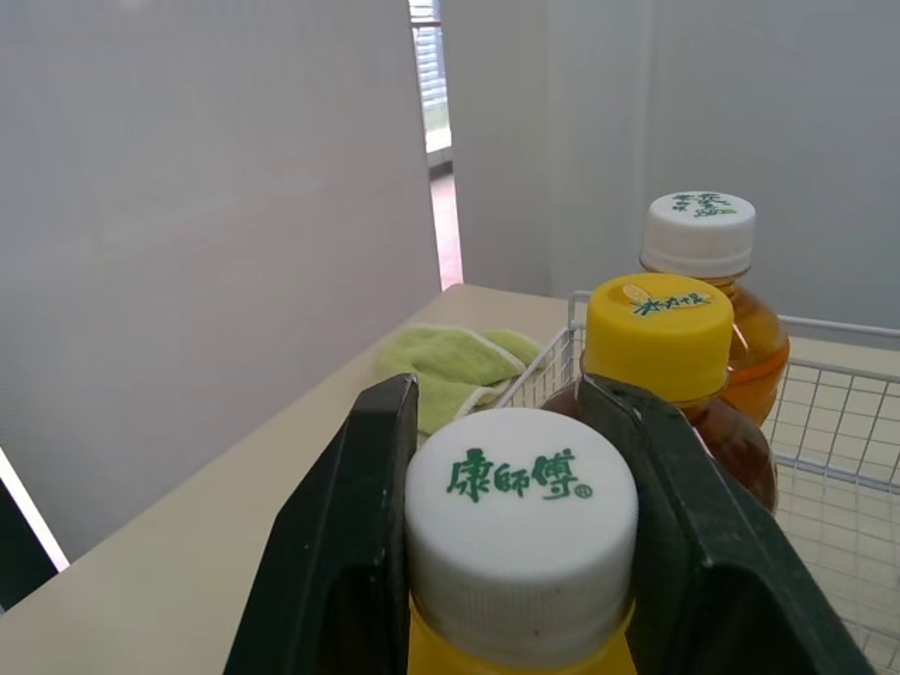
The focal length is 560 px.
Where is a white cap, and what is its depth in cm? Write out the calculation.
Location: (521, 528)
Edge pixels: (408, 541), (634, 541)
Span in pixels = 634 - 408 = 226 px
Real span ~ 2.7 cm
Depth = focal length * real span / span in pixels = 560 * 2.7 / 226 = 6.7 cm
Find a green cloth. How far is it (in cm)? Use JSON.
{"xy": [450, 369], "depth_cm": 53.8}
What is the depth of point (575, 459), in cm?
7.3
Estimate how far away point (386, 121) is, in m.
0.82
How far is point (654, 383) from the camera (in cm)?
10.7
